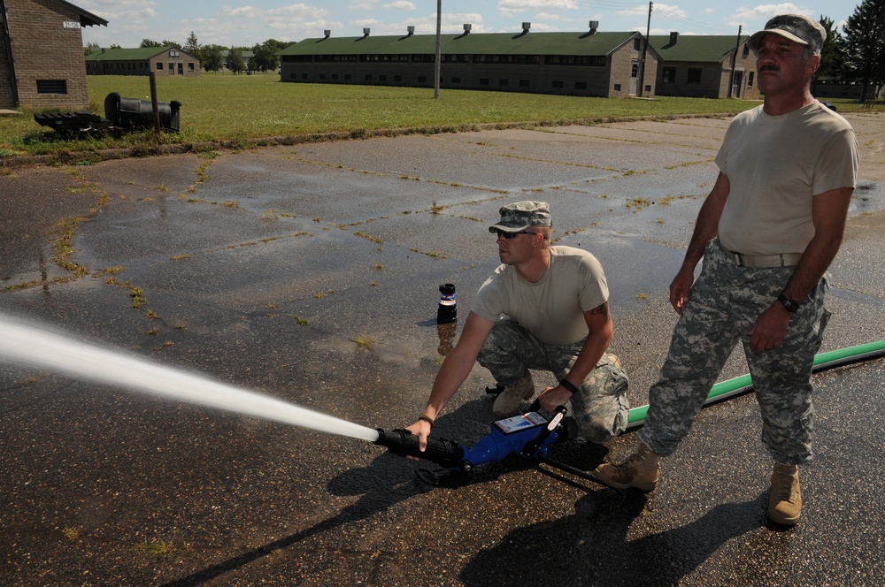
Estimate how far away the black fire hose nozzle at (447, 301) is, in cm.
547.7
